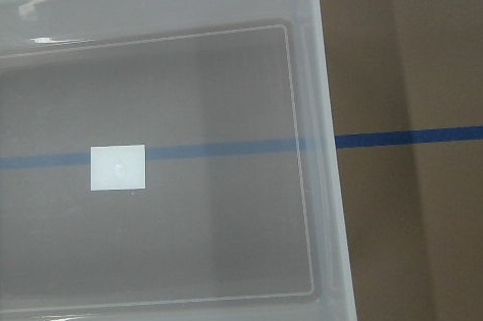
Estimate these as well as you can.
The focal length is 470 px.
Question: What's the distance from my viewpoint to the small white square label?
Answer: Around 38.5 centimetres.

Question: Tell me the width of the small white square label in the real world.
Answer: That'd be about 4.4 centimetres.

